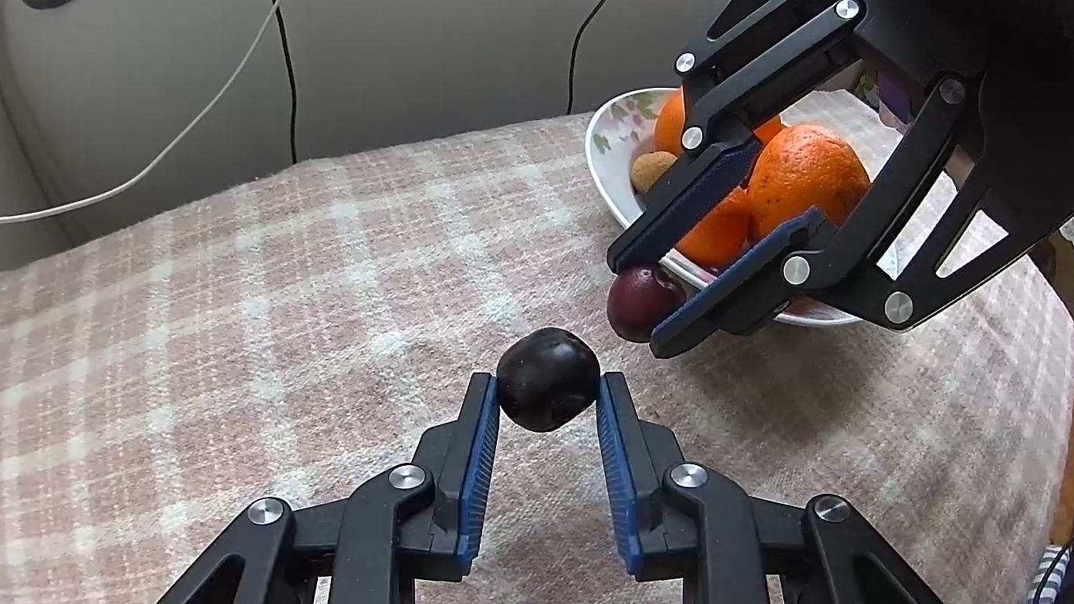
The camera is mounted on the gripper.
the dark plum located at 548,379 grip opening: 2.7cm
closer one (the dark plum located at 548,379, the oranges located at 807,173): the dark plum
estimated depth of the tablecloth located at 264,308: 16.6cm
